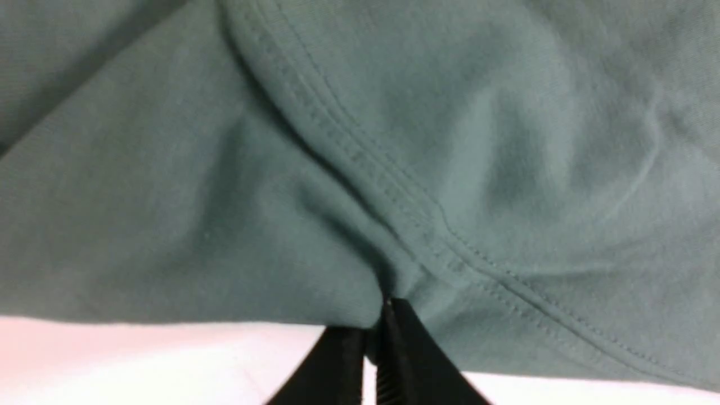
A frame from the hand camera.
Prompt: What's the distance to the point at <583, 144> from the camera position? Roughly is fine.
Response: The camera is separated from the point at <583, 144> by 11 centimetres.

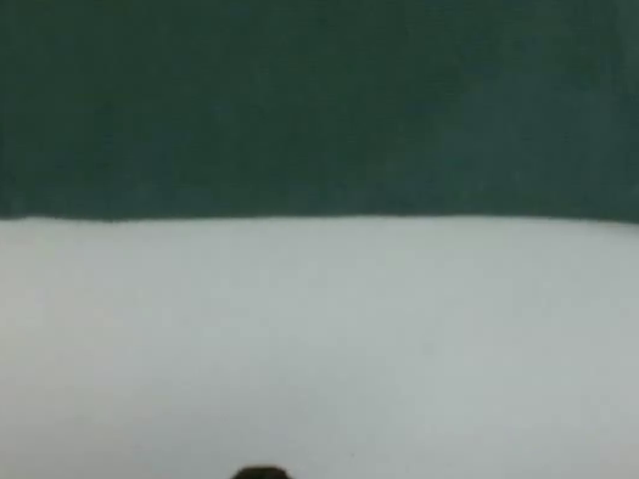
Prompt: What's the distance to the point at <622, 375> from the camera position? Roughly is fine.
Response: The camera is separated from the point at <622, 375> by 19 centimetres.

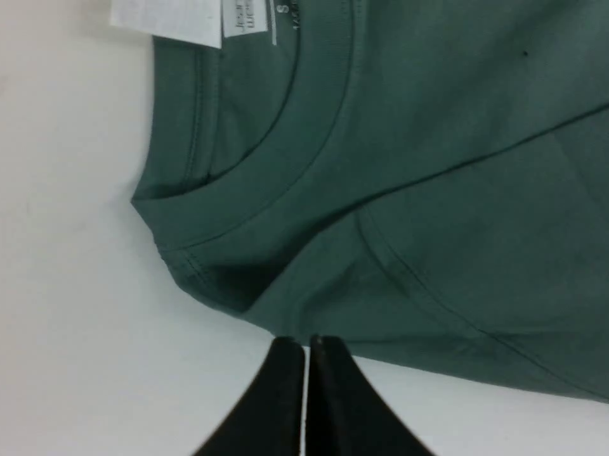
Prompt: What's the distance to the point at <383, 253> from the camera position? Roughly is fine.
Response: The camera is separated from the point at <383, 253> by 26 centimetres.

